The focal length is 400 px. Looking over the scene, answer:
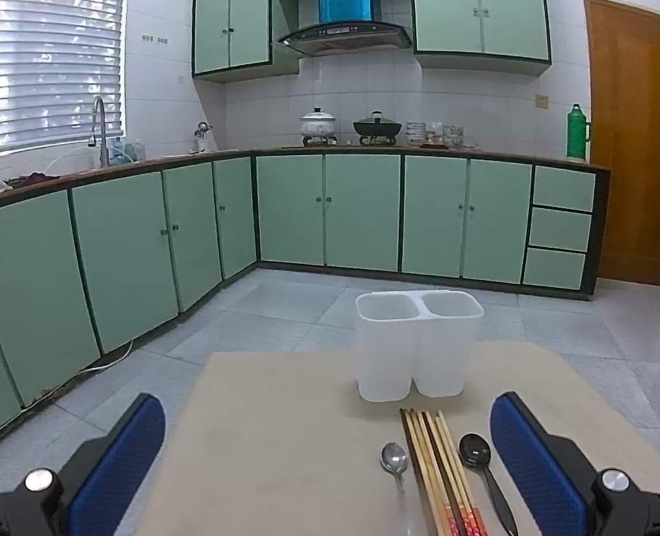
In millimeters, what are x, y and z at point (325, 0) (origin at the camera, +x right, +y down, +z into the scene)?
(-28, -1733, 2148)

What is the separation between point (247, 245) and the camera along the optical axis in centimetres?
241.0

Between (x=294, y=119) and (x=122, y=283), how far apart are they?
1.822 m

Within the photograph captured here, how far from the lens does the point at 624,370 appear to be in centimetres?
127.6

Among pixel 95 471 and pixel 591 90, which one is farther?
pixel 591 90

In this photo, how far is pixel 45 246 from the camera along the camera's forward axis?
3.493 feet

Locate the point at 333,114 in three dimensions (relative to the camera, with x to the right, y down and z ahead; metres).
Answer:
(0.027, -1.078, 2.641)

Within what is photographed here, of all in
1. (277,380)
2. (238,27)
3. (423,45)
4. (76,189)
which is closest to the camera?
(277,380)

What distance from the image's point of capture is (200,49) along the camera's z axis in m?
2.317

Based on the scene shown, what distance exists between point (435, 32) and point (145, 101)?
5.635ft

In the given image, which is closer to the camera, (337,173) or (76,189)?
(76,189)

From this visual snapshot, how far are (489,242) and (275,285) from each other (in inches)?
48.89

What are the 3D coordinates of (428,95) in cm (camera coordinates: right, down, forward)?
(65.5, -115.6, 242.1)

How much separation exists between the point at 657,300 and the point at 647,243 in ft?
1.643

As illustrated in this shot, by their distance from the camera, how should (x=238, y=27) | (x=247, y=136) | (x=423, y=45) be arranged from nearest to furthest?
(x=423, y=45) → (x=238, y=27) → (x=247, y=136)

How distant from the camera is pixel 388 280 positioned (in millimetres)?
2340

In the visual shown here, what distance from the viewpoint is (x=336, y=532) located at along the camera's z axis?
28.0 cm

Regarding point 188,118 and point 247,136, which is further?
point 247,136

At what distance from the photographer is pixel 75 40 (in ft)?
4.782

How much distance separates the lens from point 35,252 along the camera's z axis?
1.029 m

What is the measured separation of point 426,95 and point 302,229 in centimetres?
122.6

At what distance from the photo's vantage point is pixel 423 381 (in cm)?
44.5

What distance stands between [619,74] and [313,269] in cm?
254.1
